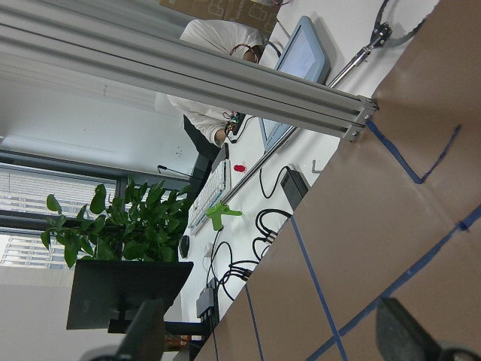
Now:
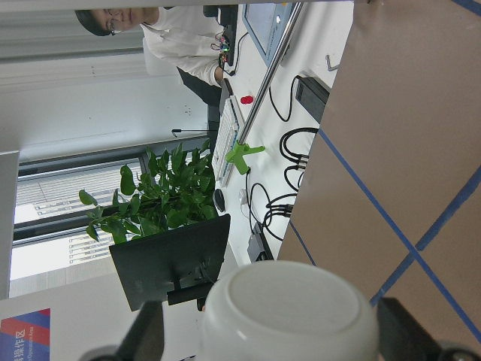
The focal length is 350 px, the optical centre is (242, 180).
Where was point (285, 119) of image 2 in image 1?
[267, 196]
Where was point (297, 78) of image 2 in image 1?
[286, 168]
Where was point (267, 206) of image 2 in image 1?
[229, 265]
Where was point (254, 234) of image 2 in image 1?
[208, 288]
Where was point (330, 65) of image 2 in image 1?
[314, 168]
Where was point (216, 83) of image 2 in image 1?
[215, 143]
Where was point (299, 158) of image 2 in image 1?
[269, 233]
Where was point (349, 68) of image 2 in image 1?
[326, 180]
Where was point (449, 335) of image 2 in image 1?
out of view
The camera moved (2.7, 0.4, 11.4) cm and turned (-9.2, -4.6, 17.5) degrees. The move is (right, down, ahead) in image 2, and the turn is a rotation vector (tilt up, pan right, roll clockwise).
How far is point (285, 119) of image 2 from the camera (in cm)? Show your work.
Same point in image 1: (267, 196)
Lens distortion: small
Corrected for the turn = (267, 196) rotated by (9.2, 4.6, -17.5) degrees = (290, 128)
Disparity in y = 128 - 119 = 9 px, too small to triangulate
Depth ≈ 83.2 cm
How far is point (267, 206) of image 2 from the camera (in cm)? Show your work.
Same point in image 1: (229, 265)
Lens distortion: small
Corrected for the turn = (229, 265) rotated by (9.2, 4.6, -17.5) degrees = (274, 204)
Disparity in x = 274 - 267 = 7 px, too small to triangulate
Depth ≈ 78.4 cm
